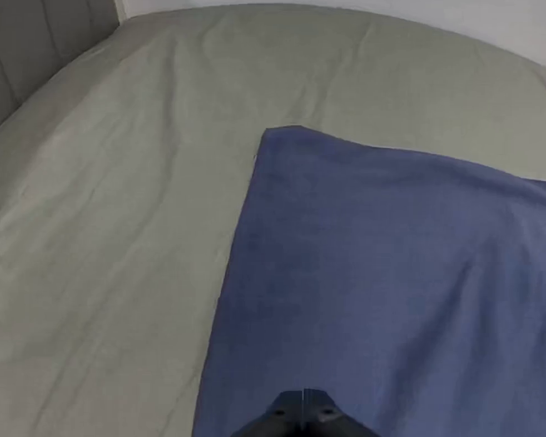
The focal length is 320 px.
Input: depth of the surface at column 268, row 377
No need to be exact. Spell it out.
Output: Eighteen centimetres
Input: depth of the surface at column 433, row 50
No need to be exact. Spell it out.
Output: Fifty-seven centimetres
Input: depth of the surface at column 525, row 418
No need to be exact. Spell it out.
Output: Fifteen centimetres
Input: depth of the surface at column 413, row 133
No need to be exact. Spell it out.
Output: Thirty-five centimetres
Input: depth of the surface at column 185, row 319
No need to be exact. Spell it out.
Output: Twenty-one centimetres
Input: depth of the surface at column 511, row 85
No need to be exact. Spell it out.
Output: Fifty centimetres
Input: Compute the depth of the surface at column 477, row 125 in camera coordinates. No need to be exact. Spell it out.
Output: Thirty-seven centimetres
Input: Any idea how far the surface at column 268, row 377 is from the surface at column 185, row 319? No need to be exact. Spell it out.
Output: Seven centimetres
